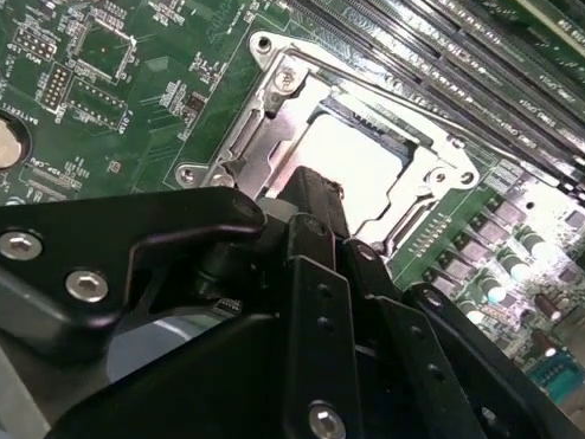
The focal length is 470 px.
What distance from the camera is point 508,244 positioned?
208 mm

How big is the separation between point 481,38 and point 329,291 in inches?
4.72

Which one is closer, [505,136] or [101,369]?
[101,369]

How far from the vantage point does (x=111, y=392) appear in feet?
0.203

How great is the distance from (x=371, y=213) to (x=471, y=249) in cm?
4.8

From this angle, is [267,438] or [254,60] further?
[254,60]

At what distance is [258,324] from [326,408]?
2.4 centimetres

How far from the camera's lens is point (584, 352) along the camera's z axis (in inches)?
8.37

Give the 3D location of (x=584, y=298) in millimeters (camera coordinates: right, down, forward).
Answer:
(138, 38, 224)

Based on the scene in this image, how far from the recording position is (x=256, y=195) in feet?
0.594

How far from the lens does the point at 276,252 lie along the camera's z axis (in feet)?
0.372

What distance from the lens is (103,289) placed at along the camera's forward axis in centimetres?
7.1

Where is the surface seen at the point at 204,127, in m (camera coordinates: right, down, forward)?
(-0.033, -0.035, 0.175)

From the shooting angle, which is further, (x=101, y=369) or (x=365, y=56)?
(x=365, y=56)

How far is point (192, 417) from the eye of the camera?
0.206 feet

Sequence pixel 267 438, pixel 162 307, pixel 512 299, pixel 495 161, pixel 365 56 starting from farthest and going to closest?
pixel 512 299 > pixel 495 161 > pixel 365 56 > pixel 162 307 > pixel 267 438

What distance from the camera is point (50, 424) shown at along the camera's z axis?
2.36 inches

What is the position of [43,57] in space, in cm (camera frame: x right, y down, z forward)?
(-8.7, -5.7, 16.0)

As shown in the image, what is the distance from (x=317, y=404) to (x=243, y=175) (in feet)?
0.398

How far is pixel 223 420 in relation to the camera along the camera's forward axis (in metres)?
0.064

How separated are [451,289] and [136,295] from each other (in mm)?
156

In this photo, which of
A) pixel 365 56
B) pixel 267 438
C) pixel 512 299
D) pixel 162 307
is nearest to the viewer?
pixel 267 438

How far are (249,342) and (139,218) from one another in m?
0.032
